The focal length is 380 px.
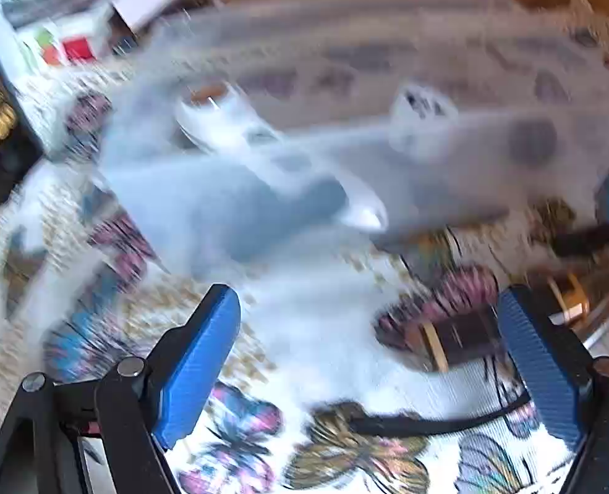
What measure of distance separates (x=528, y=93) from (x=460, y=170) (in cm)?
17.5

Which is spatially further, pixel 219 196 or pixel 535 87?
pixel 535 87

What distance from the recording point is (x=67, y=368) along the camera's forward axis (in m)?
0.153

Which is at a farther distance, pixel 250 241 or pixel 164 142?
pixel 164 142

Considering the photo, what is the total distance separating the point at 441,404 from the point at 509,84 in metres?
0.259

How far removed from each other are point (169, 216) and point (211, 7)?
242 mm

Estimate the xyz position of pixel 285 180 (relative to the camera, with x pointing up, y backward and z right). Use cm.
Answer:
(2.4, -13.7, -0.7)

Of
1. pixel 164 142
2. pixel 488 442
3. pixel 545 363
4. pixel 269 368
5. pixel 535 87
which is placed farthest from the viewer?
pixel 535 87

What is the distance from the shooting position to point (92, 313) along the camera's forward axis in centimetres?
17.1

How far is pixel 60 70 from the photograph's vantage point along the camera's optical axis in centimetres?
23.6

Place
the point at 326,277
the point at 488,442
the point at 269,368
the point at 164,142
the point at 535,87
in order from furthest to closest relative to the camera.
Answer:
the point at 535,87, the point at 164,142, the point at 326,277, the point at 269,368, the point at 488,442

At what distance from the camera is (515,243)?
17.3cm

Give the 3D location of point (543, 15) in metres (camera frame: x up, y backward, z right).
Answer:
(0.257, -0.305, 0.263)

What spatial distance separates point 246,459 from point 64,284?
0.133m

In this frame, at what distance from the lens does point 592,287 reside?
5.94 inches

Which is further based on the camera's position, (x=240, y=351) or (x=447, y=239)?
(x=447, y=239)

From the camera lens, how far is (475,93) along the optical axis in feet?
0.829

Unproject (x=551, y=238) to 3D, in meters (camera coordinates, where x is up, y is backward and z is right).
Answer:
(0.001, -0.172, 0.130)

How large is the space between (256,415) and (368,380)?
4.7cm

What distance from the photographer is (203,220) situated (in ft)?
0.488

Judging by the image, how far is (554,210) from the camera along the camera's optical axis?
0.183 metres

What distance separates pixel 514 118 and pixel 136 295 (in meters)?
0.188

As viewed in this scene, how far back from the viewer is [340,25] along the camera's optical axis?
298 mm
